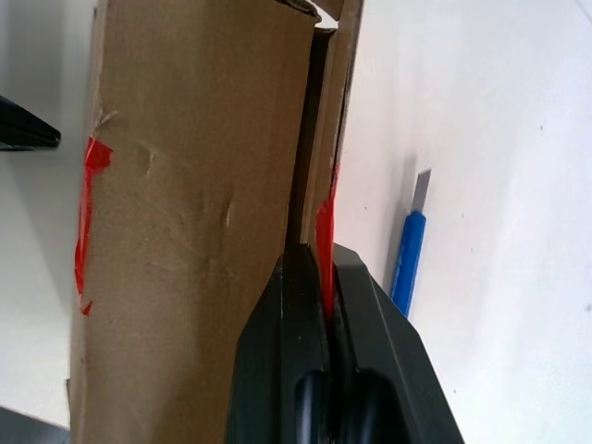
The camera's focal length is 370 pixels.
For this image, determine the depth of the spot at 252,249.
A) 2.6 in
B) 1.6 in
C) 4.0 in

C

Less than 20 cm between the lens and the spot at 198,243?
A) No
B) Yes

B

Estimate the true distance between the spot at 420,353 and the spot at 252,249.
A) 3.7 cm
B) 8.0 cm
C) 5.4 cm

C

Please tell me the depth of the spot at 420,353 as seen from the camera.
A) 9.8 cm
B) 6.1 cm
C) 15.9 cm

B

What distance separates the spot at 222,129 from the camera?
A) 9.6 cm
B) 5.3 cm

A

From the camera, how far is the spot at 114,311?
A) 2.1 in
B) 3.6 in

B

